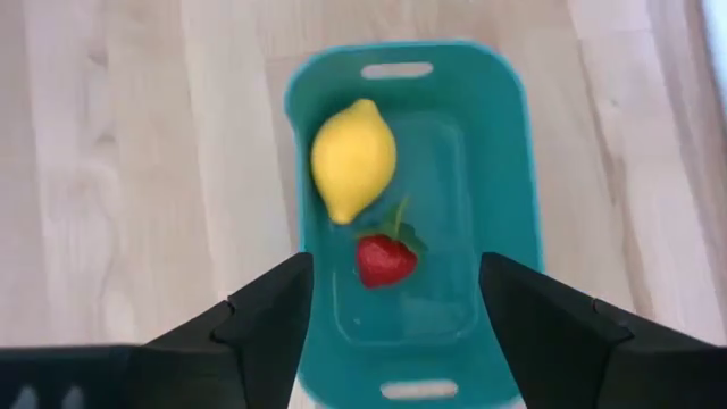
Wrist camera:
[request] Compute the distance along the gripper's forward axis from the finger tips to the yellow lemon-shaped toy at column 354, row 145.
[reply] Still 7.7 cm.
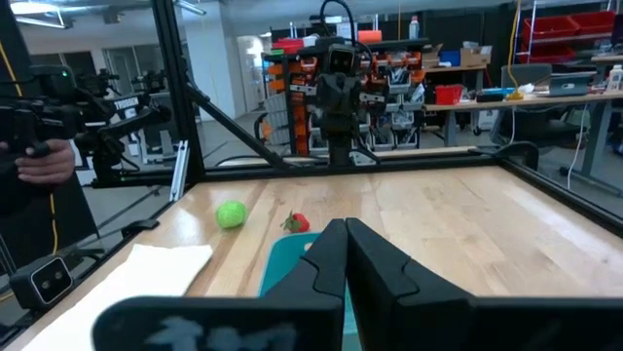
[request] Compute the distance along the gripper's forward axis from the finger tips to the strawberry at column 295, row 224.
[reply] Still 34.5 cm.
